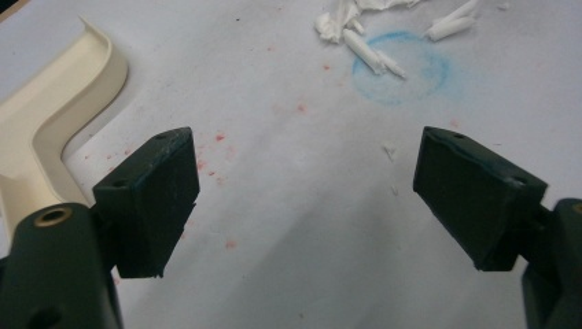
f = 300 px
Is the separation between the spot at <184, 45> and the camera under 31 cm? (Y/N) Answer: Y.
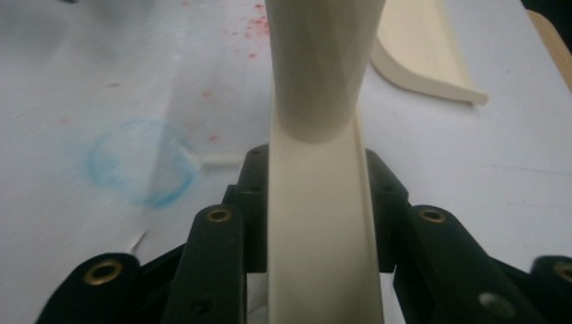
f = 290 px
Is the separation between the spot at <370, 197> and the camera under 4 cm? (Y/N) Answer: N.
